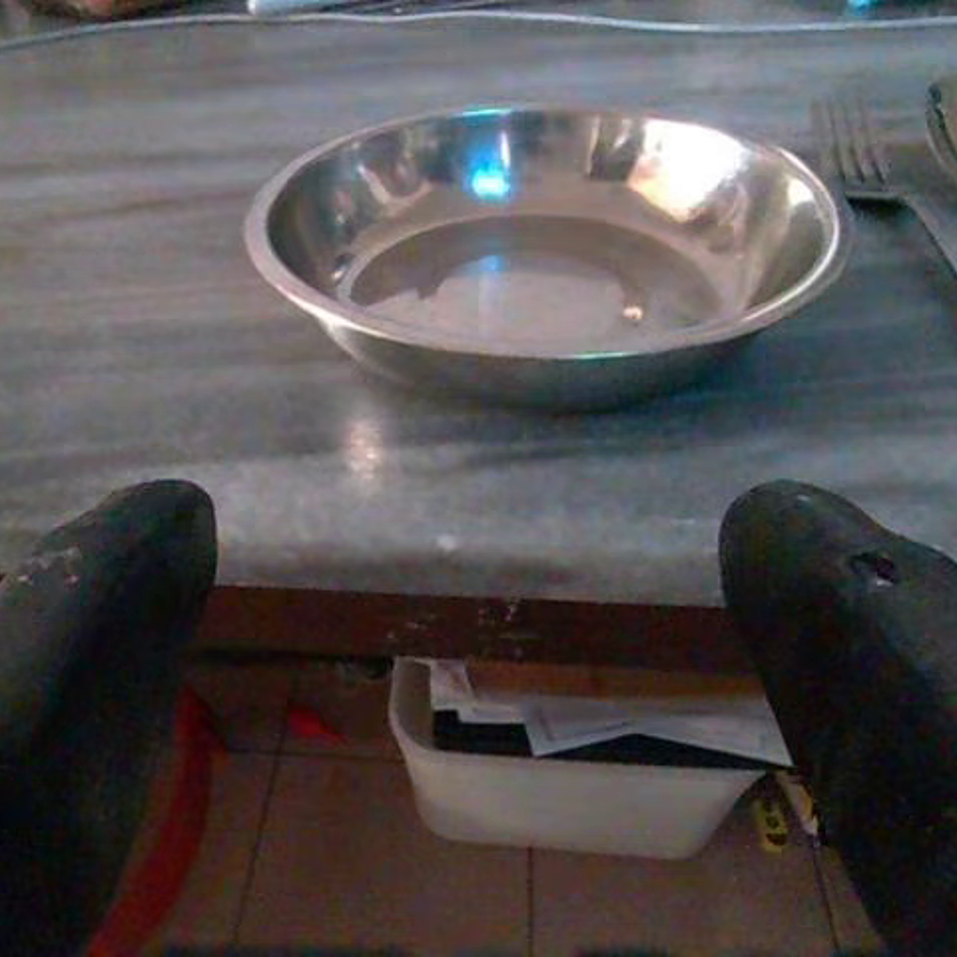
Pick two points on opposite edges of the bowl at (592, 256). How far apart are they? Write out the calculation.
Actual size ≈ 13.4 cm
Edge pixels: (250, 256), (844, 256)
Apparent size = 844 − 250 = 594 px
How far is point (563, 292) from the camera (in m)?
0.22
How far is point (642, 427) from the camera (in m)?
0.18
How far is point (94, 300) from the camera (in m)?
0.24
